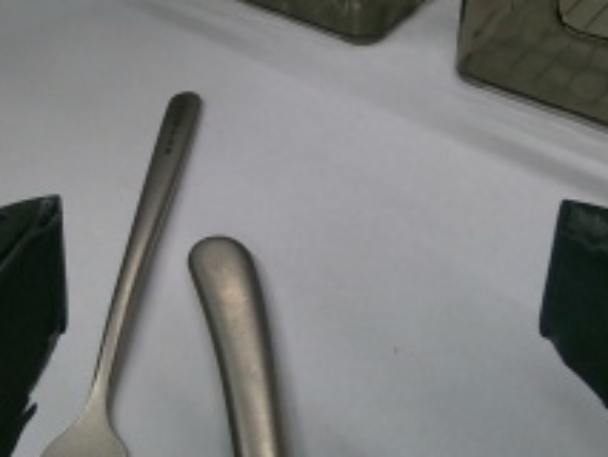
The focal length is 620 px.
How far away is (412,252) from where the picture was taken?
180mm

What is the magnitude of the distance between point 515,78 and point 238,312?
0.126 m

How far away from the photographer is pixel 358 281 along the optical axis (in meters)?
0.175

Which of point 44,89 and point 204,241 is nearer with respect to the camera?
point 204,241

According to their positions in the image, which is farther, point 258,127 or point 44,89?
point 44,89

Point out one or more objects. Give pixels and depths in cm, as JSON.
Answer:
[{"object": "fork", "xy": [129, 255], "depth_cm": 18.3}]

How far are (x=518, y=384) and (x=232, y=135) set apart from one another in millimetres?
123

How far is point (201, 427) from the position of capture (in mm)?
150

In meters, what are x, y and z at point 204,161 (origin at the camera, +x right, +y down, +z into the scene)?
(-0.035, -0.023, 0.212)

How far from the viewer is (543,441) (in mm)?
143

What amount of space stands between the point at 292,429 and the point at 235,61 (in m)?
0.157

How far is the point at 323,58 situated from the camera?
248 mm

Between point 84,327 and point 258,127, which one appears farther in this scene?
point 258,127

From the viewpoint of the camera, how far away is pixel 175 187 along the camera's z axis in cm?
20.3

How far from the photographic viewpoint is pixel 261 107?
230 mm

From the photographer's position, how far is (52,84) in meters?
0.253

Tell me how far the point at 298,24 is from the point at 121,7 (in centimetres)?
9.4

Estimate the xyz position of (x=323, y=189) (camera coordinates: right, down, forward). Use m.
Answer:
(0.006, -0.012, 0.199)
